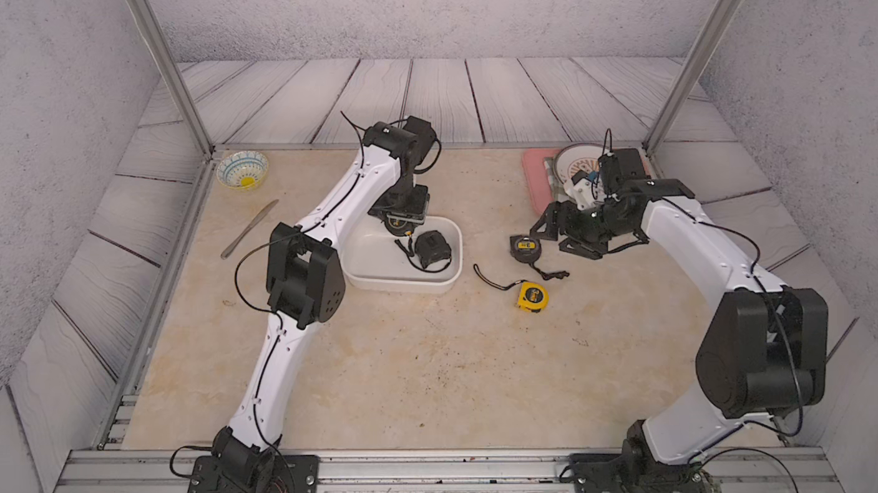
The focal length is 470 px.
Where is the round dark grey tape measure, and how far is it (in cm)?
(526, 249), 99.3 cm
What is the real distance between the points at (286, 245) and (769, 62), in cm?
92.8
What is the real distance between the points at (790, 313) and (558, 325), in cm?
47.4
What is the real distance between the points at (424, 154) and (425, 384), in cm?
41.5
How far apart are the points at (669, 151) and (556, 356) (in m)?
0.667
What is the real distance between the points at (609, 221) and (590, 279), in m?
0.300
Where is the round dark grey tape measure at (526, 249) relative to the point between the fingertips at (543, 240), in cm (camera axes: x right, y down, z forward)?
-0.4, 3.3, 11.0
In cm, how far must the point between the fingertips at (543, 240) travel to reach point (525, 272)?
13.6
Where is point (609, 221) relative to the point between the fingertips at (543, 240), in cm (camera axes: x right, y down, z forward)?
5.9, -4.9, -14.8
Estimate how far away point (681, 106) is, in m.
1.147
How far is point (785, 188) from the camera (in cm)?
84.7
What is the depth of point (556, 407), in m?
0.824
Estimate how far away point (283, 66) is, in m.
1.102
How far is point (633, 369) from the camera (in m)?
0.869
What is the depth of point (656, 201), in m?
0.616
